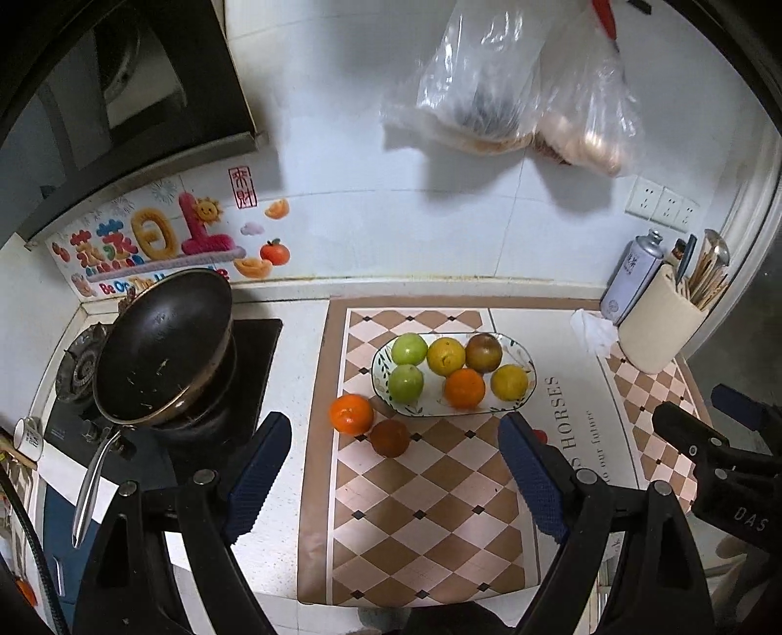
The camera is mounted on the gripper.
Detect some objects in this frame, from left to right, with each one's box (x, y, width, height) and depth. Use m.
1. black wok: [72, 269, 160, 279], 0.435 m
2. orange fruit: [329, 394, 45, 42], 0.399 m
3. orange fruit: [369, 420, 41, 38], 0.375 m
4. white oval plate: [371, 333, 166, 84], 0.455 m
5. green apple: [388, 364, 36, 40], 0.419 m
6. green apple: [391, 333, 37, 33], 0.465 m
7. yellow fruit: [427, 337, 39, 40], 0.446 m
8. orange fruit: [443, 368, 43, 42], 0.419 m
9. brown round fruit: [466, 333, 37, 41], 0.453 m
10. yellow fruit: [490, 364, 38, 38], 0.422 m
11. white tissue: [570, 309, 48, 49], 0.538 m
12. silver spray can: [601, 230, 63, 95], 0.433 m

